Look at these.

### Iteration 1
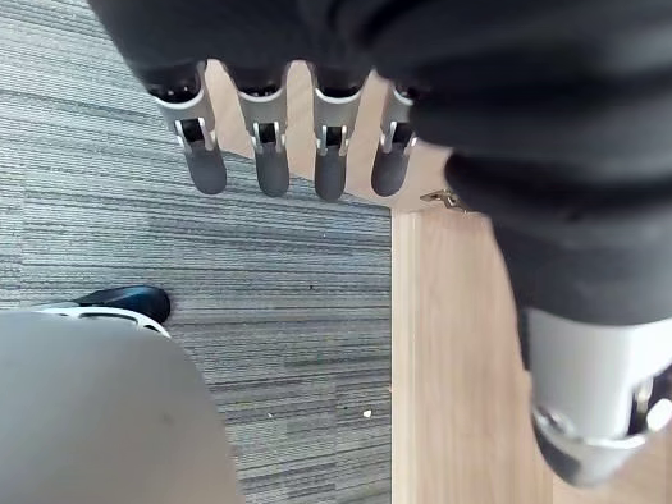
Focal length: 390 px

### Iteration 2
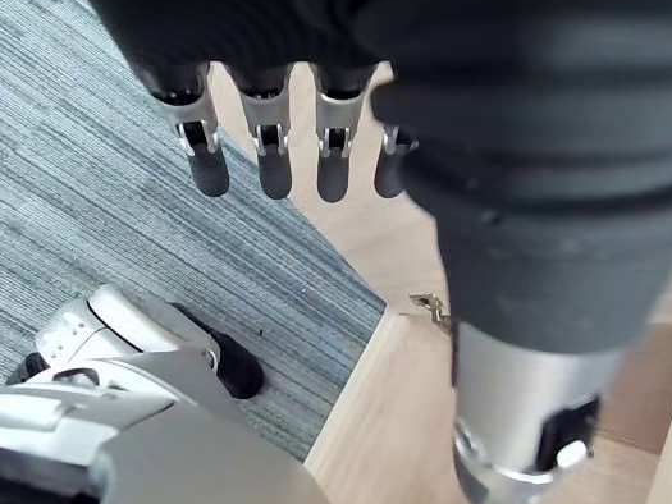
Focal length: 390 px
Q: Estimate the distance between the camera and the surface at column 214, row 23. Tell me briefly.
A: I'd estimate 6.5 centimetres.
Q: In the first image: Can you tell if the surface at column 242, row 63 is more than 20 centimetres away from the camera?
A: No.
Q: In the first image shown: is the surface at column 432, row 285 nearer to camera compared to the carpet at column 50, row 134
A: No.
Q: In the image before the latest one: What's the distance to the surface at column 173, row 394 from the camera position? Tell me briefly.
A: Maybe 13.8 centimetres.
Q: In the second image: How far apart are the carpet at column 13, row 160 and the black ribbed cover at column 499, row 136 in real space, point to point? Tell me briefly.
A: Straight line: 66.4 centimetres.
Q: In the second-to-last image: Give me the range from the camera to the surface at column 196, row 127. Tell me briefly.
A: 12.7 centimetres, roughly.
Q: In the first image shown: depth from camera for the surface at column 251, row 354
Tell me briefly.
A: Roughly 63.2 centimetres from the viewpoint.
